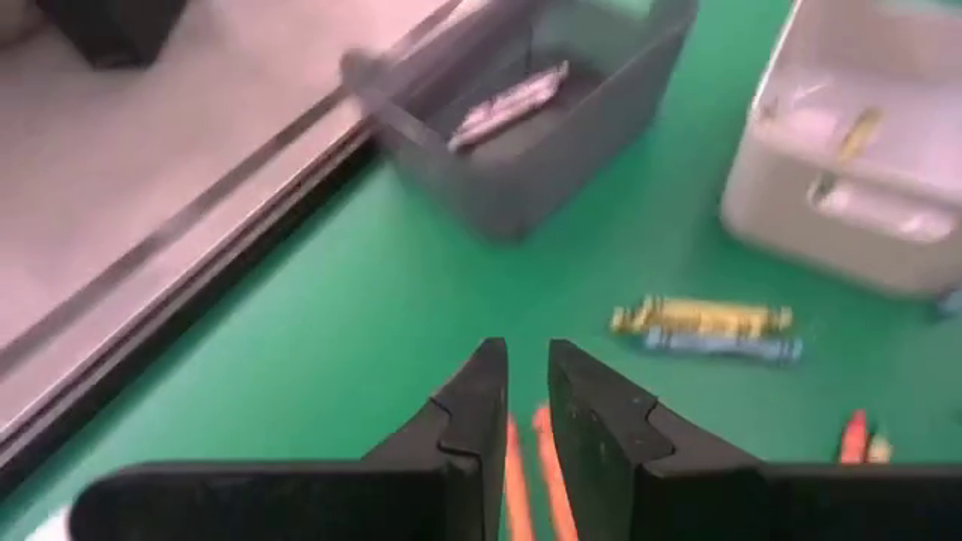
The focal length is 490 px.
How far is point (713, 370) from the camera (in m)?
0.255
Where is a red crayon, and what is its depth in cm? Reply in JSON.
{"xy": [853, 450], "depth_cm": 22.4}
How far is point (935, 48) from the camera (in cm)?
31.4
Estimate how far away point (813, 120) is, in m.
0.332
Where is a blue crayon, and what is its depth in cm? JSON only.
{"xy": [773, 350], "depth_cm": 25.1}
